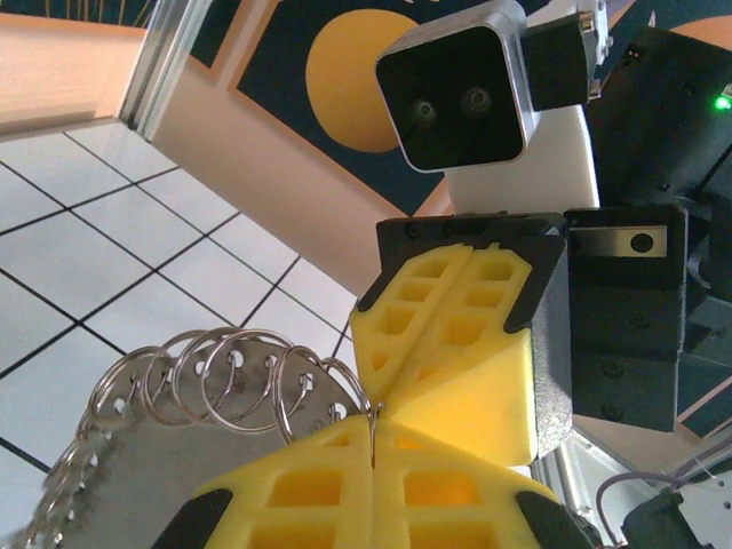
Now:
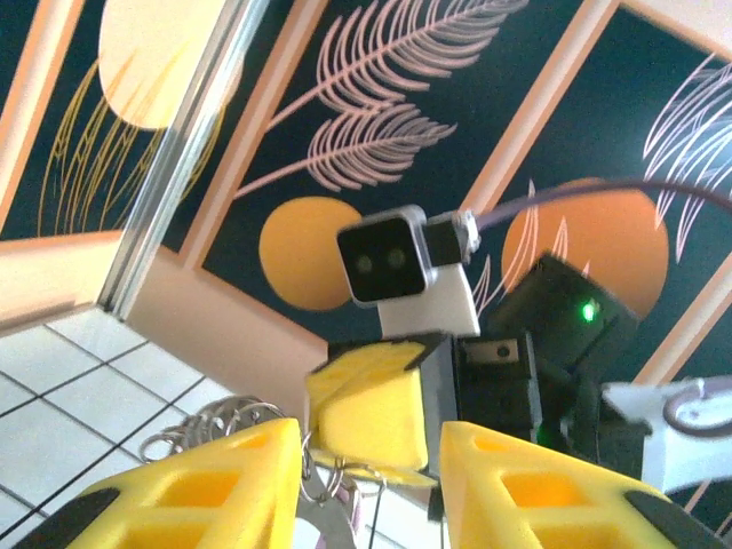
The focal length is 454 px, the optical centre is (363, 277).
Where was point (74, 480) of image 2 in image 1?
[115, 299]
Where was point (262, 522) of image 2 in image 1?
on the gripper
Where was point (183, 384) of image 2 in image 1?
[218, 217]
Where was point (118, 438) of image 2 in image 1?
[155, 263]
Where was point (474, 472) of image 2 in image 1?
on the gripper
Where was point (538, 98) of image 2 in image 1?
out of view
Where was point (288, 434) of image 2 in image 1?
on the gripper
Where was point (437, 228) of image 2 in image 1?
moved
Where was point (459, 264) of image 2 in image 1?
moved
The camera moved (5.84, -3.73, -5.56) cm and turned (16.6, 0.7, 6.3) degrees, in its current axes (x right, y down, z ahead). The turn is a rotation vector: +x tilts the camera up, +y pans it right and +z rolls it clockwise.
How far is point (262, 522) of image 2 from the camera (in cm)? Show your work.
In image 1: it moves with the camera, so can't triangulate
Depth by eye ≈ 6.4 cm
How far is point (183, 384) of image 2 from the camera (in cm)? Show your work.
In image 1: (218, 217)
Lens distortion: small
With the camera's turn undone = (218, 217) rotated by (-16.6, -0.7, -6.3) degrees = (212, 366)
Parallax in x = 212 - 183 = 29 px
Pixels from centre = 212 - 363 = -151 px
Depth = (focal length * move right - pixels from centre * move ahead) / parallax = (454 * 5.84 - (-151) * (-5.56)) / 29 = (2651.36 - 839.56) / 29 = 1811.8 / 29 = 62.5 cm
